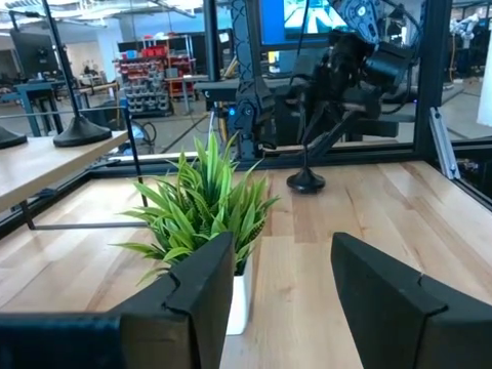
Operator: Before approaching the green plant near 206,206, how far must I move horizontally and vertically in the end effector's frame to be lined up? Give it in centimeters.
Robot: Left: 4.7 cm and down: 4.6 cm
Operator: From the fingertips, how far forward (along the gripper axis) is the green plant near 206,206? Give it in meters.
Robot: 0.141 m
